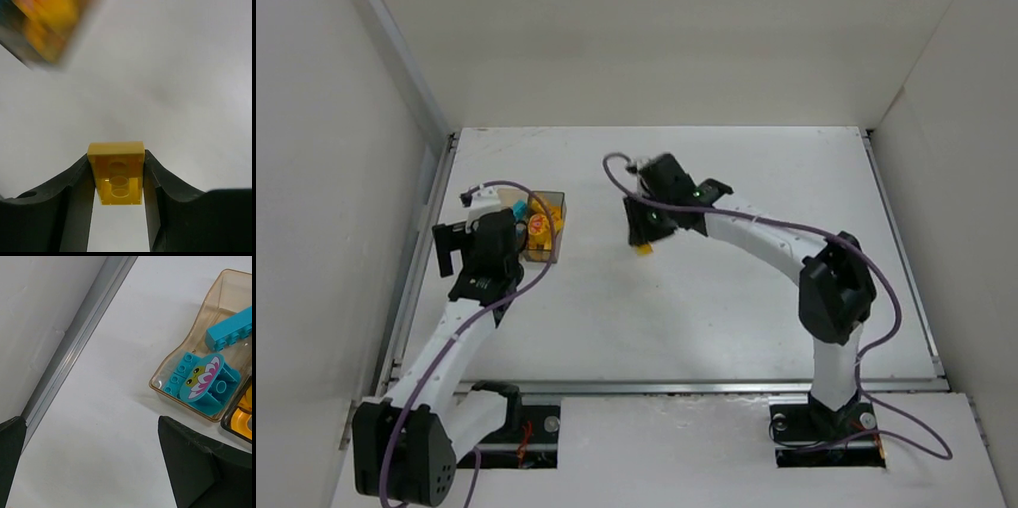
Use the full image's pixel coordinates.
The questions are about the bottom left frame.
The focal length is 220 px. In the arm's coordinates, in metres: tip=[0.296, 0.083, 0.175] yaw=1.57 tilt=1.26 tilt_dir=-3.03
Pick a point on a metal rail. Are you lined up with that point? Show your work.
Metal rail: pixel (80, 341)
Spot straight below the gripper: (138, 448)
Gap right in the picture ≈ -0.092 m
Gap up in the picture ≈ 0.190 m
Picture right, in the arm's axes = (cos(yaw), sin(yaw)) = (cos(1.57), sin(1.57)) = (0.001, 1.000)
Picture up, in the arm's axes = (-sin(yaw), cos(yaw)) = (-1.000, 0.001)
Move = gap right · picture right + gap up · picture up = -0.092 · (0.001, 1.000) + 0.190 · (-1.000, 0.001) = (-0.190, -0.092) m
Goal = tip + move = (0.296, 0.083) + (-0.190, -0.092) = (0.106, -0.009) m
Distance to move = √((-0.190)² + (-0.092)²) = 0.211 m
Lined up (within 0.02 m)? 0.211 ≥ 0.02, so no
